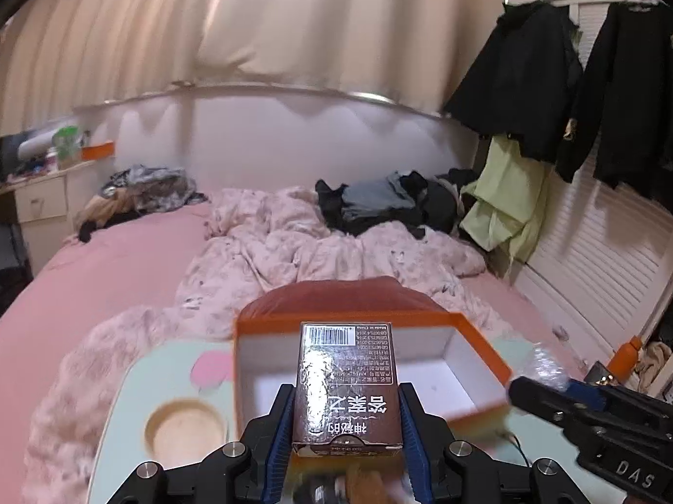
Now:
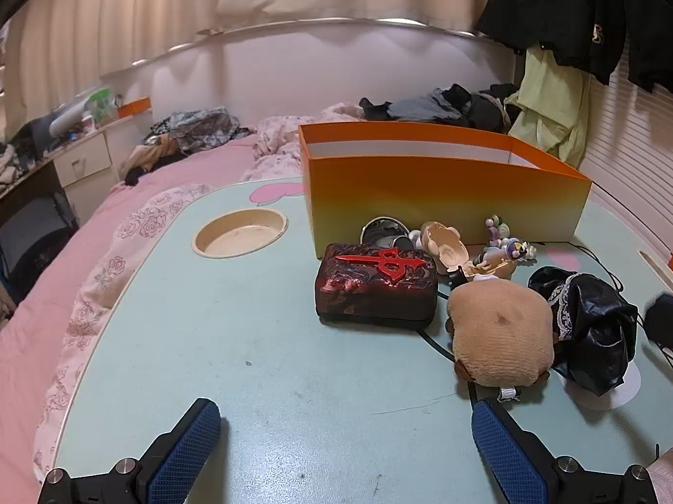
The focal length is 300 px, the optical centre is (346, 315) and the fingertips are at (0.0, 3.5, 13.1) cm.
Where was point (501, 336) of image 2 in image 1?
out of view
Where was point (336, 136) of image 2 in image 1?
[267, 329]
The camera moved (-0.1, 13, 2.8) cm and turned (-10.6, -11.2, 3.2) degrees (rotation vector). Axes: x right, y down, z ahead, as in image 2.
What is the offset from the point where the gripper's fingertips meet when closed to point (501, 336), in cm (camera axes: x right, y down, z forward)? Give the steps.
Same point in image 1: out of view, so can't triangulate
Depth by eye ≈ 10.6 cm
Right of the camera ≈ 6.1 cm
Down from the camera ≈ 0.8 cm
Offset = (right, down, depth) - fingertips = (6.1, 0.8, 10.6) - (0.0, 3.5, 13.1) = (6.1, -2.7, -2.5) cm
Between the fingers? no
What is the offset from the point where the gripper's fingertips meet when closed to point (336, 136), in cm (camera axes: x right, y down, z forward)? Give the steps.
Same point in image 1: (267, 329)
Lens distortion: too large to triangulate
Depth by eye ≈ 23.8 cm
Right of the camera ≈ -0.9 cm
Down from the camera ≈ -16.4 cm
Offset = (right, down, depth) - fingertips = (-0.9, -16.4, 23.8) - (0.0, 3.5, 13.1) = (-0.9, -19.9, 10.7) cm
Between the fingers? no
